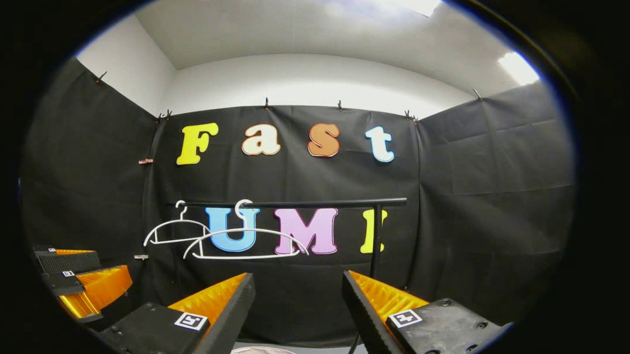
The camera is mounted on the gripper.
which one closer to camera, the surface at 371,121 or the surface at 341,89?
the surface at 371,121
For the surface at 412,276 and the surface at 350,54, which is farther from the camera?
the surface at 350,54
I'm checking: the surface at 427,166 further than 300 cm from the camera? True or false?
false
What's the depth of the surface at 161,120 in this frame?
roughly 103.0 cm
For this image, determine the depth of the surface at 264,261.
roughly 92.1 cm
